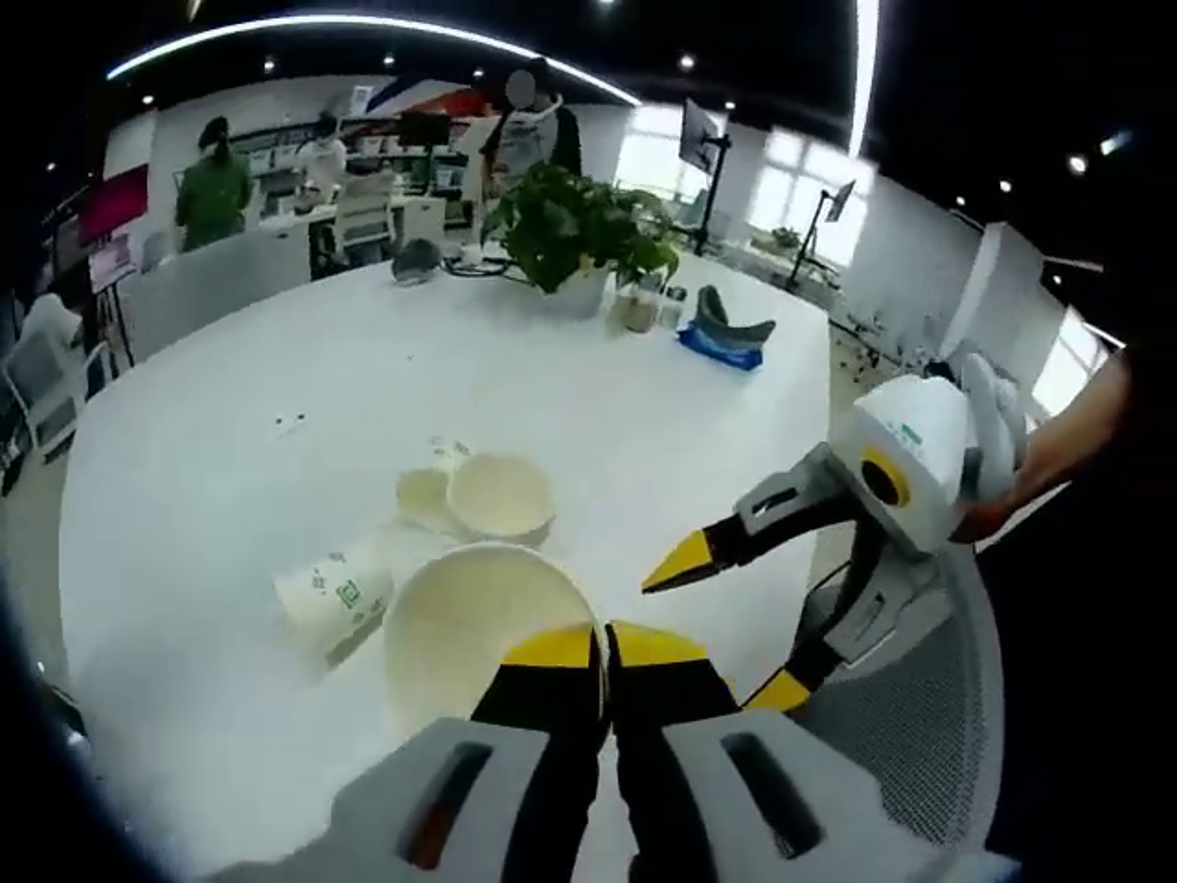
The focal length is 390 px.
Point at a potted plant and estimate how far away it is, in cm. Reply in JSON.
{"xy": [571, 229], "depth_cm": 61.9}
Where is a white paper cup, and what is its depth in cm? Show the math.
Location: (497, 495)
Edge pixels: (447, 493), (553, 503)
Span in pixels = sqrt((553 - 447)^2 + (503 - 493)^2) = 106 px
Real span: about 7.1 cm
Distance from the camera = focal length * real span / span in pixels = 390 * 7.1 / 106 = 26.1 cm
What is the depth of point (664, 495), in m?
0.428
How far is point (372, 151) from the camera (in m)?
3.343
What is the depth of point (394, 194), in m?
2.394
